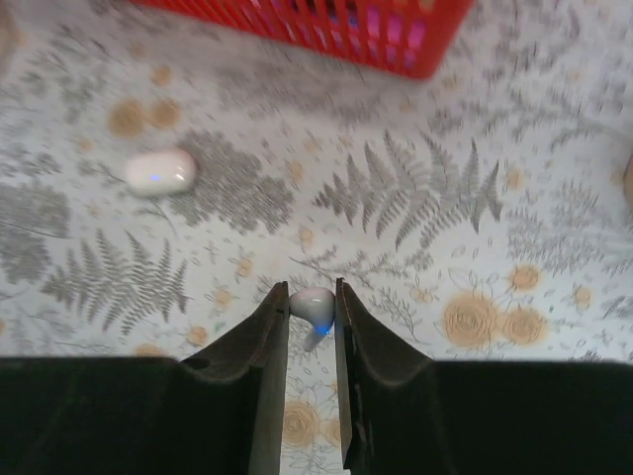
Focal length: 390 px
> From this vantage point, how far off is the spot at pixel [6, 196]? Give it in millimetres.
Approximately 395 mm.
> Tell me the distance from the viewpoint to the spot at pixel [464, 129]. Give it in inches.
Approximately 12.8 in.
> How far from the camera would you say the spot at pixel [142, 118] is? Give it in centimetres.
Approximately 37.4 cm.
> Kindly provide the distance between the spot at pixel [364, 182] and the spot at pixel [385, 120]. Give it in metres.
Approximately 0.057 m.
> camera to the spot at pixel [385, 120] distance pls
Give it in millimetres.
Approximately 336 mm.
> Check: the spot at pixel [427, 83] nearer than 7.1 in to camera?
No.
